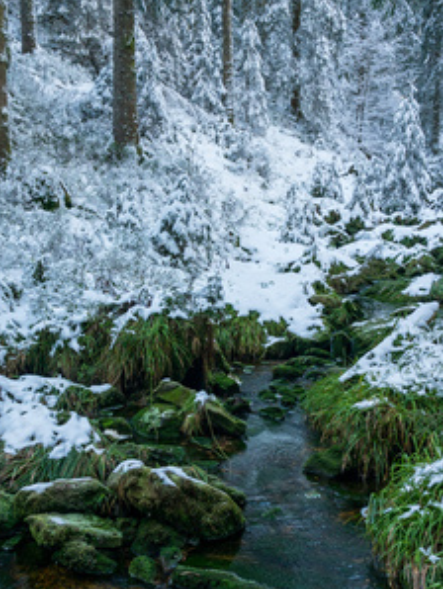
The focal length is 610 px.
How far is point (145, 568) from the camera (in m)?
4.586
